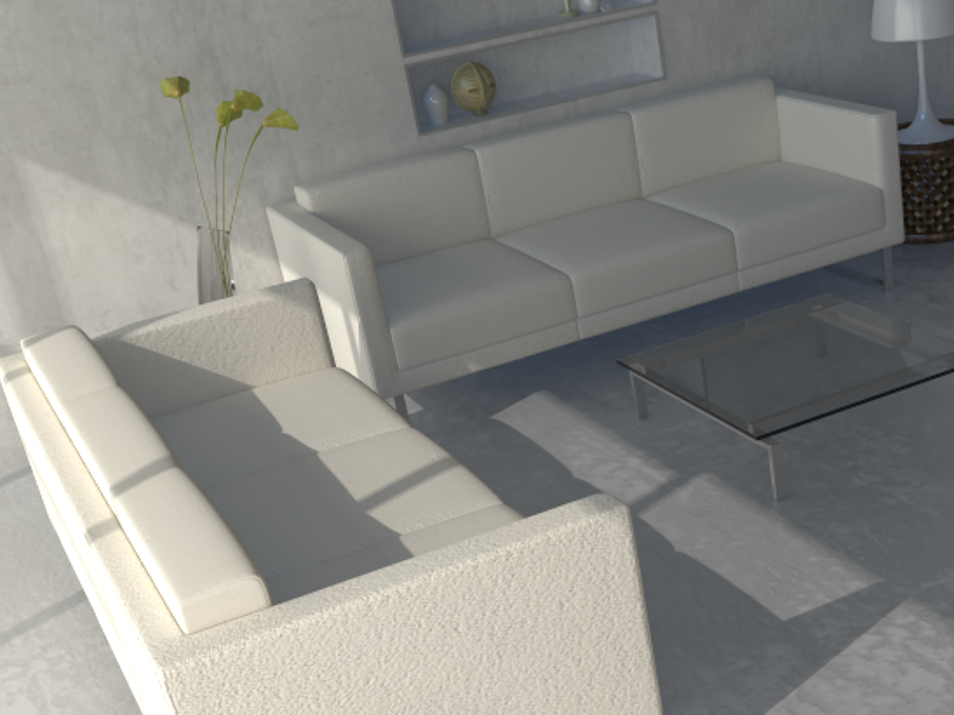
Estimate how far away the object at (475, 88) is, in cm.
521.4
